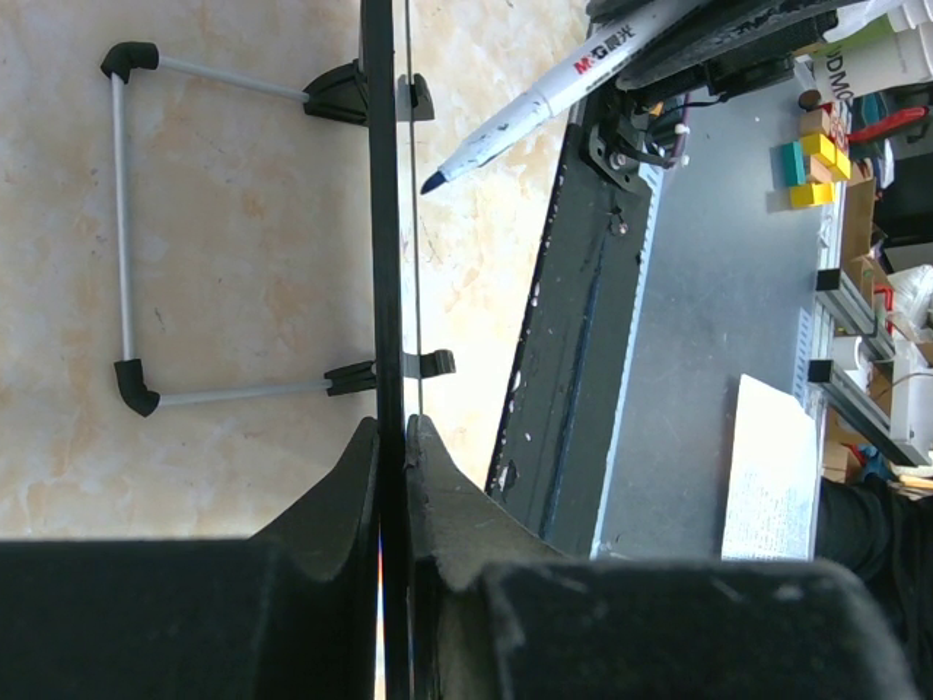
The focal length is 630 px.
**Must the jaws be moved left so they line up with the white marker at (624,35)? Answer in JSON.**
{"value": false}

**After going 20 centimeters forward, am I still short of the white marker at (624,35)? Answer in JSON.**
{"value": false}

